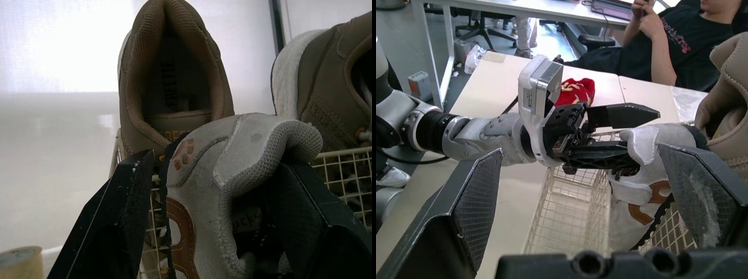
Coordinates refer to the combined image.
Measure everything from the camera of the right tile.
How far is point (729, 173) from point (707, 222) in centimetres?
1.6

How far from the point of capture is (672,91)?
0.675m

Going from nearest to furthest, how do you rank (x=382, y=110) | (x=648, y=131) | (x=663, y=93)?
1. (x=648, y=131)
2. (x=382, y=110)
3. (x=663, y=93)

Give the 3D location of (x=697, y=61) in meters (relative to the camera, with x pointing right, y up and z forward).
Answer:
(0.491, 0.285, 0.852)

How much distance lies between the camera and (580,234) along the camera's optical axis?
336 mm

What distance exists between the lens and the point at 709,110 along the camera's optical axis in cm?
19.5

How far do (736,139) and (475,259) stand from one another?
170mm

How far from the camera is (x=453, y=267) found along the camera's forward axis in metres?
0.066

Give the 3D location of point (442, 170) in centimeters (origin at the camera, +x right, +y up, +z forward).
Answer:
(-18.3, -4.7, 36.5)

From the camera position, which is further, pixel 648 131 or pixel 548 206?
pixel 548 206

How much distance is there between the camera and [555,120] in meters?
0.226

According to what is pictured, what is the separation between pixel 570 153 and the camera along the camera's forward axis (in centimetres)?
21.6

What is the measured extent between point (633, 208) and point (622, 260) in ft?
0.512

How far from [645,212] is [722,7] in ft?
3.260

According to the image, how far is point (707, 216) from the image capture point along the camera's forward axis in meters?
0.071

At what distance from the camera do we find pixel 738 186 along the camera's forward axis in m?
0.064

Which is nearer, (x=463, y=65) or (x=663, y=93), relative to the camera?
(x=663, y=93)
